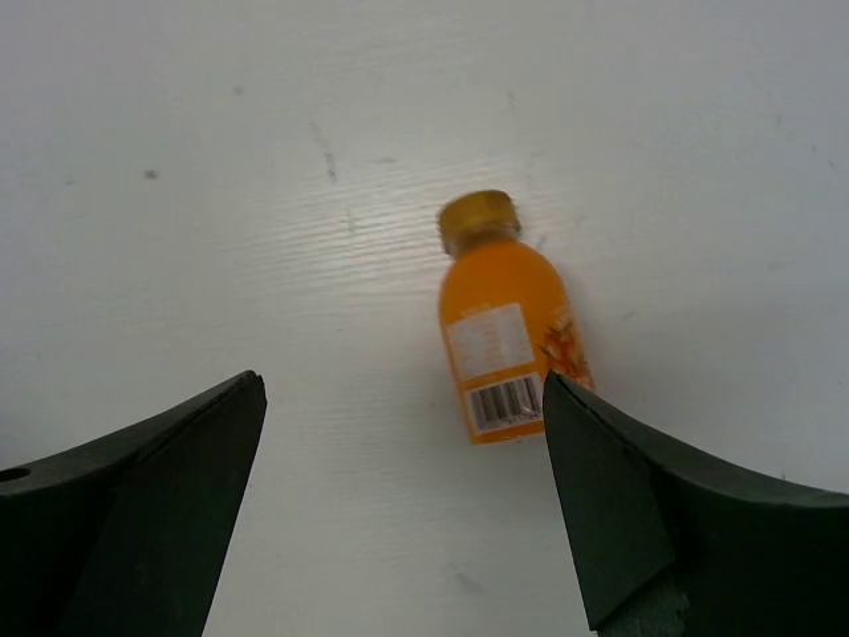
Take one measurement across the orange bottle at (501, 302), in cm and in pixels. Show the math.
True size ≈ 12.0 cm
Edge pixels: (471, 193), (538, 433)
Size in pixels = √((538 - 471)² + (433 - 193)²) = 249 px
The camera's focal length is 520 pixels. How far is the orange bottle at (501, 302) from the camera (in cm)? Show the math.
Distance from the camera = focal length × true size / size in pixels = 520 × 12.0 / 249 = 25.1 cm
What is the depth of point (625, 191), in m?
0.271
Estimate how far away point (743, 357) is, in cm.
27.0
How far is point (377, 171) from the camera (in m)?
0.288
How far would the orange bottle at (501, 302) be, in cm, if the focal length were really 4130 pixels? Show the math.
Distance from the camera = focal length × true size / size in pixels = 4130 × 12.0 / 249 = 199.0 cm
